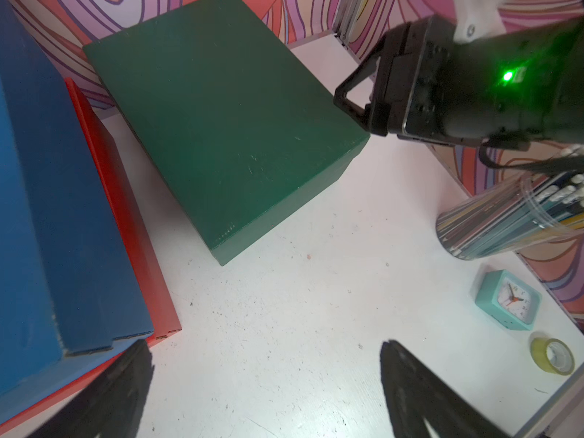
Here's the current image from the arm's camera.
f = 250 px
Which horizontal direction, as seen in the wrist camera image, should the pencil holder at (502, 227) be moved so it's aligned with the gripper? left
Say the robot moves its gripper 100 mm forward in the direction it's pointing. Would the fingertips end up past where they'd be level with the pencil holder at (502, 227)? no
Suppose the gripper slides to the right. Is it moving toward the clock? yes
Down or up: in the picture, where is the clock compared with the pencil holder at (502, 227)? down
